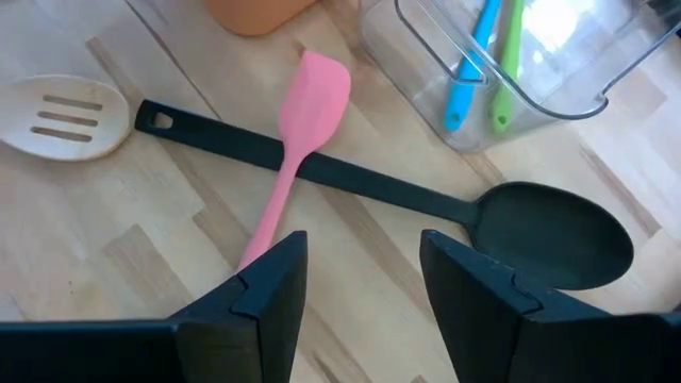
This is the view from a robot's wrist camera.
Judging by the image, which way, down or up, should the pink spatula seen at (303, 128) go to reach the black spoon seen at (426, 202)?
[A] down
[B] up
[A]
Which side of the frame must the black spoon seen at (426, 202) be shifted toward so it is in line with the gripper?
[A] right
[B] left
[B]
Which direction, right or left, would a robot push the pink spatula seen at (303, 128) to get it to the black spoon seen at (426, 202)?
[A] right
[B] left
[A]
